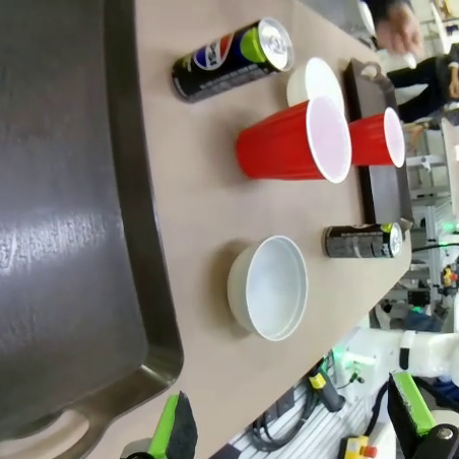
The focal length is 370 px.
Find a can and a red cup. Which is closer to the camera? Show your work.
Can: at (251, 53), depth ≈ 27.9 cm
Red cup: at (301, 142), depth ≈ 34.4 cm
Compare the depths: 27.9 < 34.4
Closer to the camera: can
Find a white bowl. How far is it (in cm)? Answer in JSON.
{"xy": [267, 278], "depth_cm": 45.0}
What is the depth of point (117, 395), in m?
0.281
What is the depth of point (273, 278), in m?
0.454
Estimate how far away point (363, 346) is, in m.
0.971
